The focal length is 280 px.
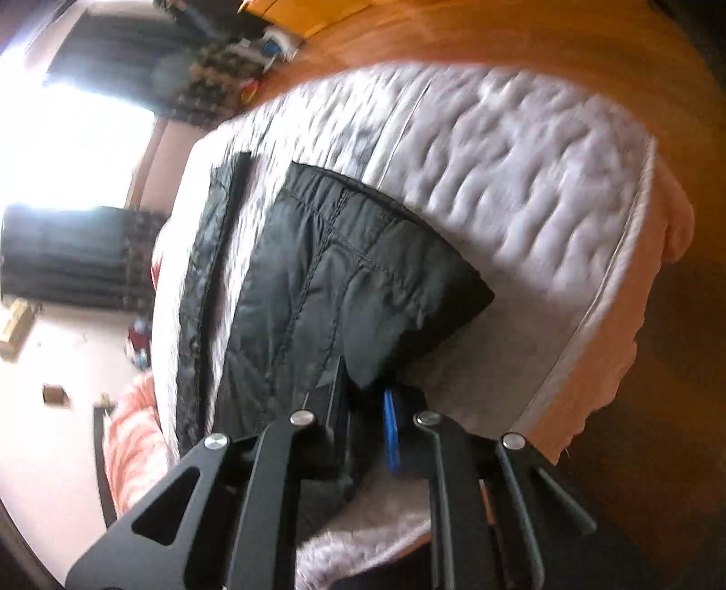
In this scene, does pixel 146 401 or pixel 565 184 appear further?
pixel 146 401

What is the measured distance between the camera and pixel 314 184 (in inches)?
7.59

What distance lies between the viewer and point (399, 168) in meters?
0.170

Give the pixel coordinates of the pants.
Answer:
(213, 253)

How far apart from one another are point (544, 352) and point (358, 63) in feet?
5.020

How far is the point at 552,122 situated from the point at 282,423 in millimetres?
191

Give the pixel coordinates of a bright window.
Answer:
[68,150]

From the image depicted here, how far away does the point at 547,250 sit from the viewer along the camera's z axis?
0.376 ft

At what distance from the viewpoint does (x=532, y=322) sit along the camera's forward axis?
119 millimetres

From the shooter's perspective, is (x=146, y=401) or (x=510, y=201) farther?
(x=146, y=401)

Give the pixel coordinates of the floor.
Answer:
[650, 363]

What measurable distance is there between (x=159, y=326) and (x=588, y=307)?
1.464m

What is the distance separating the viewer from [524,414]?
4.60 inches

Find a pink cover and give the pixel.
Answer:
[603, 376]

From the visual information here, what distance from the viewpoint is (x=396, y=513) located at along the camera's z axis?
0.156 meters

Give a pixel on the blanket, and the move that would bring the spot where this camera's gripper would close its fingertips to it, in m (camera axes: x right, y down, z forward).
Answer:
[521,172], offset (0.083, -0.103, -0.008)

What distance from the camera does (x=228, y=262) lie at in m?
0.349

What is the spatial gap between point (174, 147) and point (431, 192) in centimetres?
331.1

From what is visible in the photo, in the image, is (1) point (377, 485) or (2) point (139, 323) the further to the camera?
(2) point (139, 323)

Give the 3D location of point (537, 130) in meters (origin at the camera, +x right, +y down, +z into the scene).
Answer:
(0.096, -0.093, 0.112)

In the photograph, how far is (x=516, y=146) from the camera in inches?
4.77

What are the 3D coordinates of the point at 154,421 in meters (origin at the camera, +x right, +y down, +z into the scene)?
(-1.119, 0.661, 1.055)
